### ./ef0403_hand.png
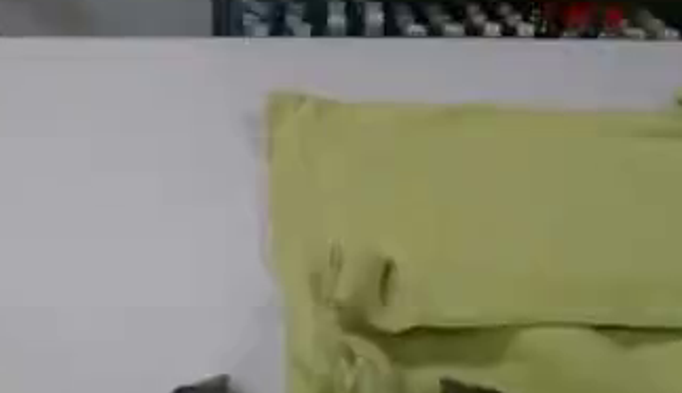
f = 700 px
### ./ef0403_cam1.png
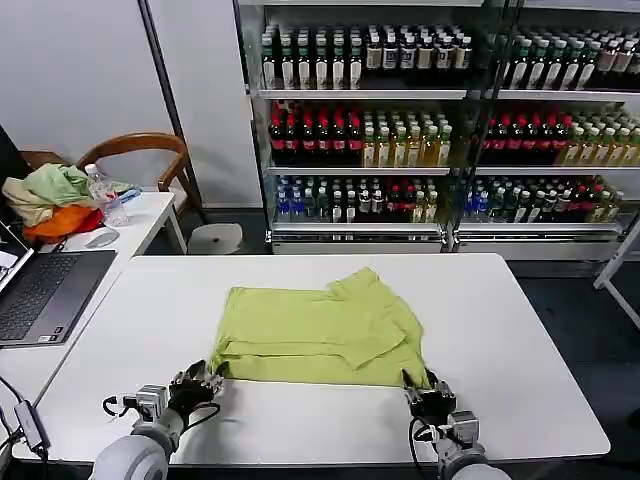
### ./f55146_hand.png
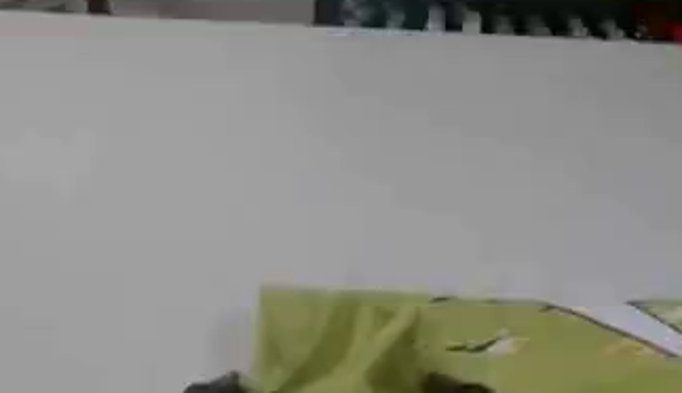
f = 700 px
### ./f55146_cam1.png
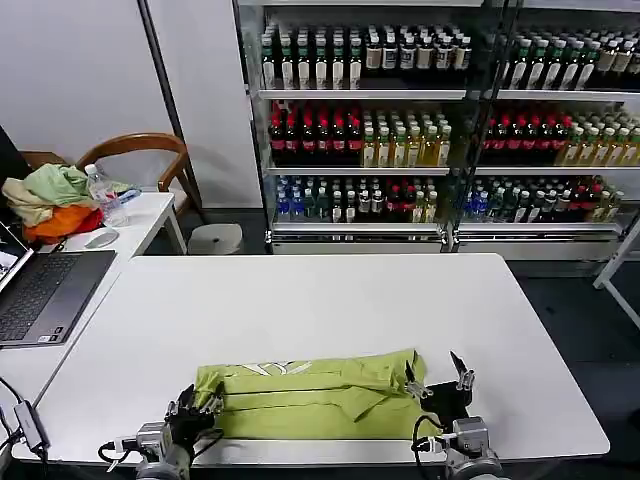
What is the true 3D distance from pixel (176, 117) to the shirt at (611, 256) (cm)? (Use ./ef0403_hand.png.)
The distance is about 25.3 centimeters.
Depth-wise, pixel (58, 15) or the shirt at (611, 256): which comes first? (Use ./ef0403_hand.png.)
The shirt at (611, 256), by the look of it.
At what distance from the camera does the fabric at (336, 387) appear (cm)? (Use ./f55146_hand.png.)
21.1 centimeters.
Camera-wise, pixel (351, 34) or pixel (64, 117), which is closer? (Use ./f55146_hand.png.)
Pixel (64, 117) is the nearer one.
